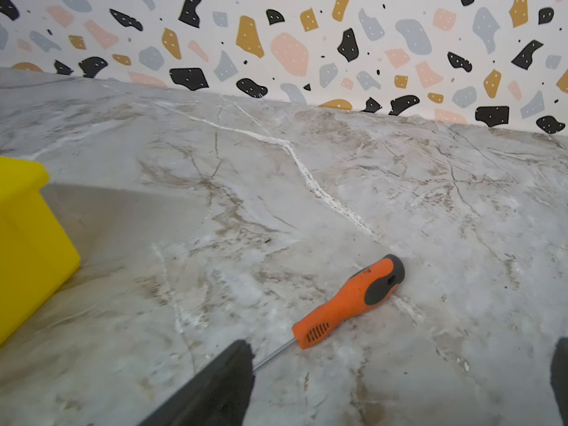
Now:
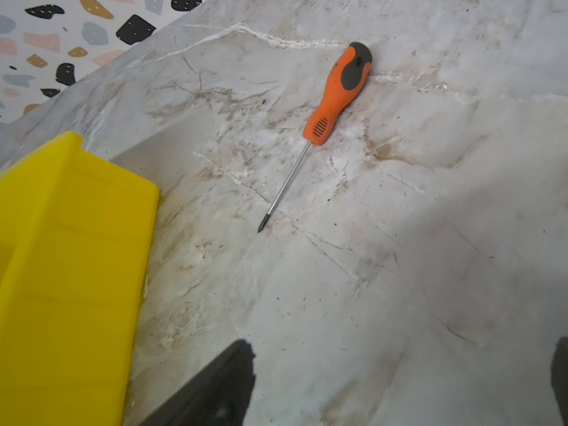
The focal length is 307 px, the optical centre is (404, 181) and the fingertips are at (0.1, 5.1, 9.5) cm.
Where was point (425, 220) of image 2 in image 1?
out of view
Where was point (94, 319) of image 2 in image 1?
out of view
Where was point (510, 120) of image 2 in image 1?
out of view
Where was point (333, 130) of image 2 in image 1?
[327, 337]
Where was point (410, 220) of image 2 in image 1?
out of view
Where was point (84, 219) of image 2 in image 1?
out of view
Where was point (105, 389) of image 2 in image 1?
out of view
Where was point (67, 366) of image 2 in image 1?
out of view
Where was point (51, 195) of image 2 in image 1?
out of view
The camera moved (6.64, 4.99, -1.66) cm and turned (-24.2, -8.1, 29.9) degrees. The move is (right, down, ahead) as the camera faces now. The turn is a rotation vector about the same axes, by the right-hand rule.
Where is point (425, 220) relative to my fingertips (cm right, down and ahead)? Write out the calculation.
In image 1: out of view, so can't triangulate
Depth by eye: about 18.6 cm
Right of the camera: about 1.3 cm
Down from the camera: about 2.2 cm
Offset = (right, down, depth) - fingertips = (1.3, 2.2, 18.6) - (0.1, 5.1, 9.5) = (1.2, -2.9, 9.1) cm
Between the fingers? no
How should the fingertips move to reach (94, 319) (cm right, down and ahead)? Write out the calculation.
In image 1: out of view, so can't triangulate
Depth by eye: about 20.2 cm
Right of the camera: about -20.5 cm
Down from the camera: about 8.5 cm
Offset = (right, down, depth) - fingertips = (-20.5, 8.5, 20.2) - (0.1, 5.1, 9.5) = (-20.6, 3.4, 10.7) cm
Between the fingers? no
